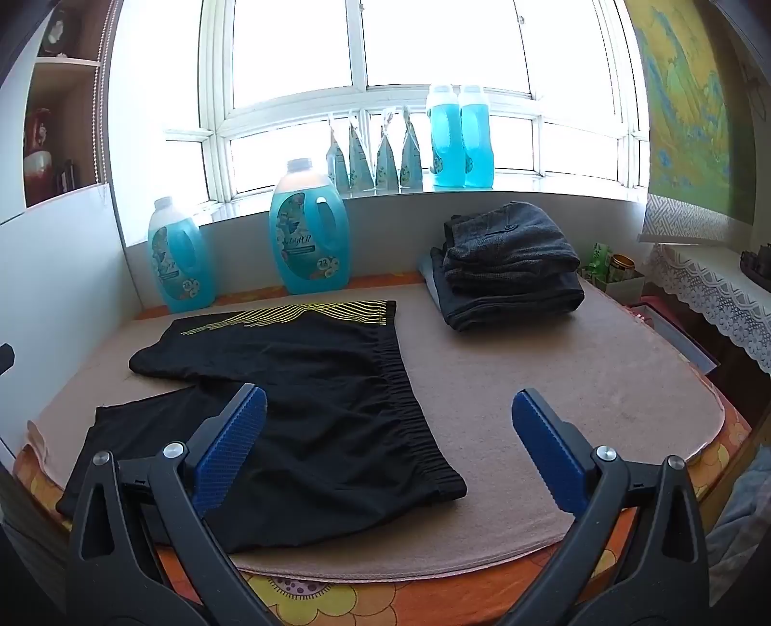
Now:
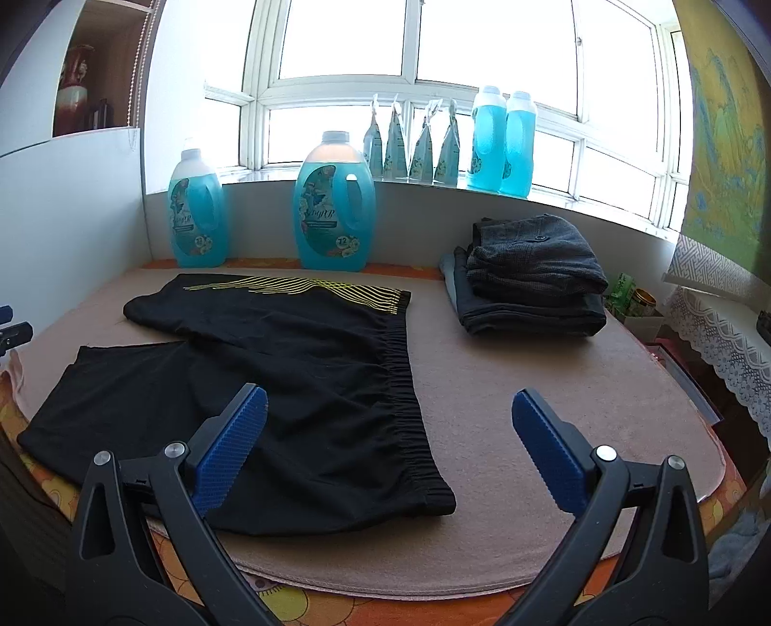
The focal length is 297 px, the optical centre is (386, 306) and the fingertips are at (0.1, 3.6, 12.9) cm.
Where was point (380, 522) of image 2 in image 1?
[402, 514]
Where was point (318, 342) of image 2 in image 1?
[318, 365]
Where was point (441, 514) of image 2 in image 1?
[454, 498]
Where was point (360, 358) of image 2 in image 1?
[359, 373]
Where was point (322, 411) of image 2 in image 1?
[334, 427]
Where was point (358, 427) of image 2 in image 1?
[368, 436]
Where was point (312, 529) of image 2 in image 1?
[344, 530]
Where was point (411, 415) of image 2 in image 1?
[414, 417]
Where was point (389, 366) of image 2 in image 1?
[386, 376]
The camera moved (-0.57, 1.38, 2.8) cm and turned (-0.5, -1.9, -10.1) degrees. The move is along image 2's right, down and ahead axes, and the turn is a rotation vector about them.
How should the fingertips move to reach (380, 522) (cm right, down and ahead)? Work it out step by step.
In image 1: (402, 514)
Lens distortion: noticeable, but triangulation still works here
With the camera's turn undone = (402, 514) rotated by (0.5, 1.9, 10.1) degrees = (375, 511)
Parallax in y = 511 - 522 = -11 px
Pixels from centre = 511 - 306 = 205 px
Depth = (focal length × move down - pixels from centre × move ahead) / parallax = (297 × 1.38 - 205 × 2.8) / (-11) = (409.86 - 574) / (-11) = -164.14 / (-11) = 14.9 cm
Right of the camera ≈ -0.4 cm
Down from the camera ≈ 13.5 cm
From the fingertips = (right, down, depth) - fingertips = (-0.4, 13.5, 14.9) - (0.1, 3.6, 12.9) = (-0.5, 9.9, 2.0) cm
If I closed now, would that point be between the fingertips? no
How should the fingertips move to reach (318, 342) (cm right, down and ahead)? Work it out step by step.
In image 1: (318, 365)
Lens distortion: small
With the camera's turn undone = (318, 365) rotated by (0.5, 1.9, 10.1) degrees = (319, 350)
Parallax in y = 350 - 342 = 8 px, too small to triangulate
Depth ≈ 34.0 cm
Right of the camera ≈ -8.0 cm
Down from the camera ≈ 4.3 cm
From the fingertips = (right, down, depth) - fingertips = (-8.0, 4.3, 34.0) - (0.1, 3.6, 12.9) = (-8.1, 0.7, 21.1) cm
If I closed now, would that point be between the fingertips? no
